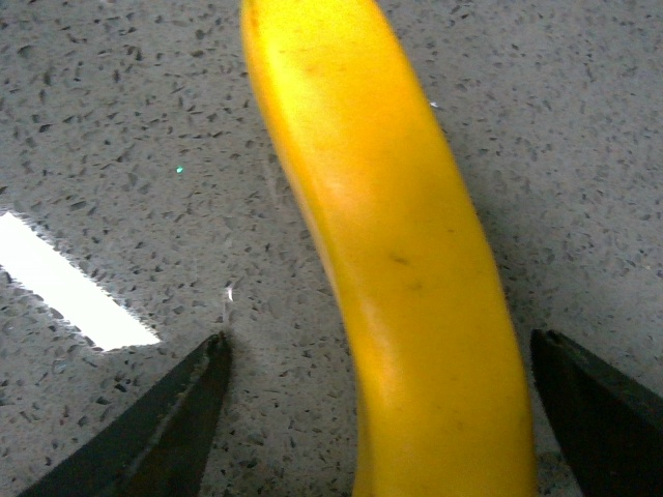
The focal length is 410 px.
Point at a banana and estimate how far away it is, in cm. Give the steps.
Pixel: (362, 155)
Edges: (323, 264), (480, 225)
Span in pixels = sqrt((480 - 323)^2 + (264 - 225)^2) = 162 px
True span: about 3.3 cm
Depth = focal length * true span / span in pixels = 410 * 3.3 / 162 = 8.4 cm
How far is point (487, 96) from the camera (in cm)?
12.6
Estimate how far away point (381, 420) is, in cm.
7.9
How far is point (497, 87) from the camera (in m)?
0.127
